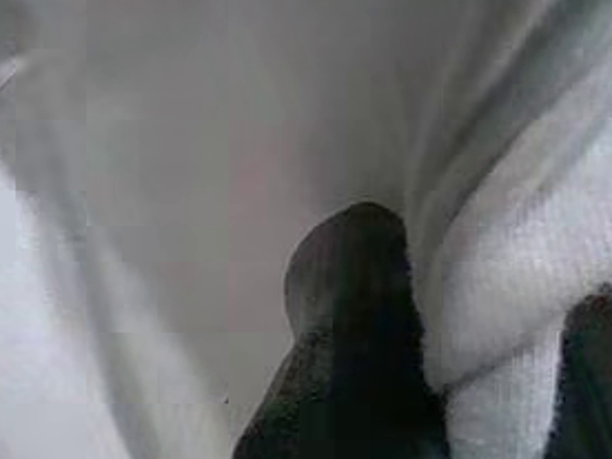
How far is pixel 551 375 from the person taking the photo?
6.0 centimetres

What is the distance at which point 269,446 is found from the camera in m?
0.062

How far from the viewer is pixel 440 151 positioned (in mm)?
65

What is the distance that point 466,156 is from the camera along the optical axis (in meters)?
0.062

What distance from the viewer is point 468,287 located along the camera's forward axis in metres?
0.058
